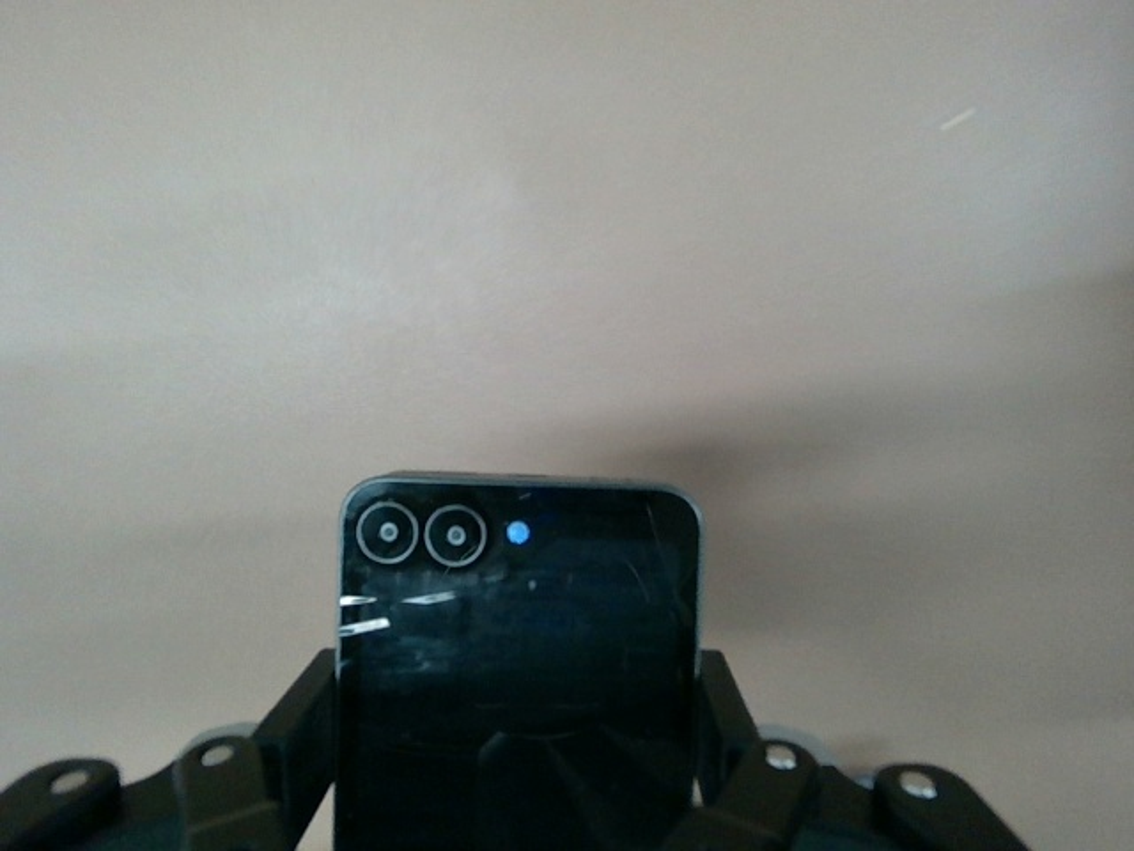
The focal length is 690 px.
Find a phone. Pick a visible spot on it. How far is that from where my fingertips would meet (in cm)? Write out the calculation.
Where the fingertips would meet: at (526, 678), depth ≈ 16.4 cm
Phone: at (518, 665), depth ≈ 13.8 cm
Forward = object depth − fingertip depth = 13.8 − 16.4 = -2.6 cm
Right of the fingertips ≈ 0.0 cm
Down from the fingertips ≈ -1.2 cm
Distance = √(forward² + right² + down²) = √((-2.6)² + 0.0² + (-1.2)²) = 2.9 cm
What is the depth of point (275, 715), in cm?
12.4
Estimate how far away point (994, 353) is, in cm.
31.1
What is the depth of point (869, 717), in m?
0.334
